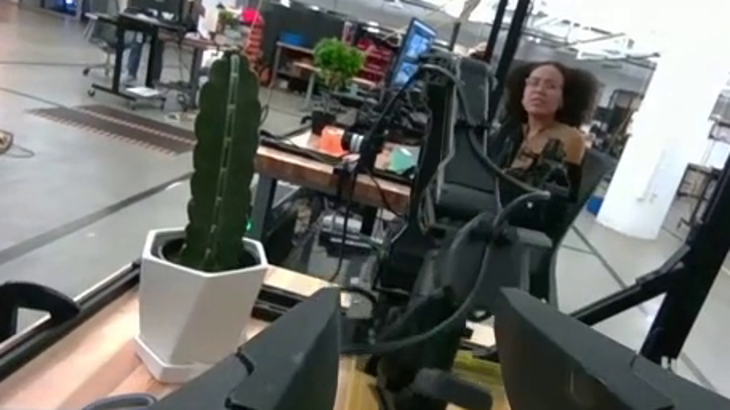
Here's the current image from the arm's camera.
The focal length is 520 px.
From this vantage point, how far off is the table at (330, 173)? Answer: I'd estimate 70.5 in.
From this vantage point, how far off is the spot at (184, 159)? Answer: I'd estimate 181.6 in.
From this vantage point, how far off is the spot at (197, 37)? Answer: I'd estimate 214.4 in.
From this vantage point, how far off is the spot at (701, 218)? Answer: I'd estimate 25.3 in.
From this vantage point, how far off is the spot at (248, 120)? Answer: I'd estimate 22.5 in.
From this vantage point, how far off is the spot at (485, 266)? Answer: I'd estimate 16.0 in.
